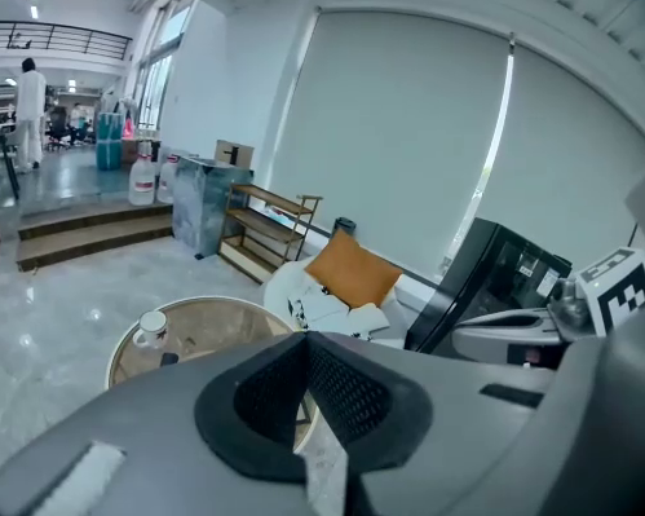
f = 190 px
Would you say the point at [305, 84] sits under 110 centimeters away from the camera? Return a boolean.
false
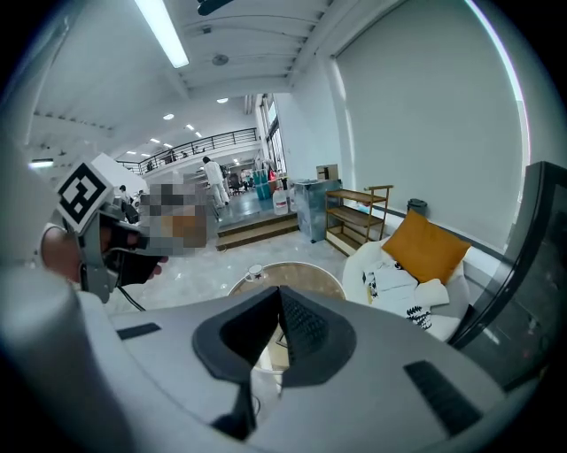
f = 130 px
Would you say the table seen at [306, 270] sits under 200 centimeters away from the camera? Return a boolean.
true
